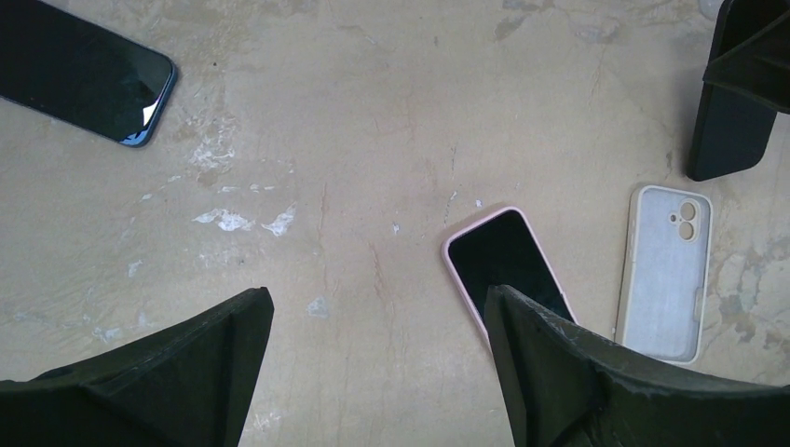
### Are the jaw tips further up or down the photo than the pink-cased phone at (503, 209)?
down

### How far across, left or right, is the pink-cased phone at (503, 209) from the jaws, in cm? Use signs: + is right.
9.0

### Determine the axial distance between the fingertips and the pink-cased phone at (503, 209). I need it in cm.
14.5

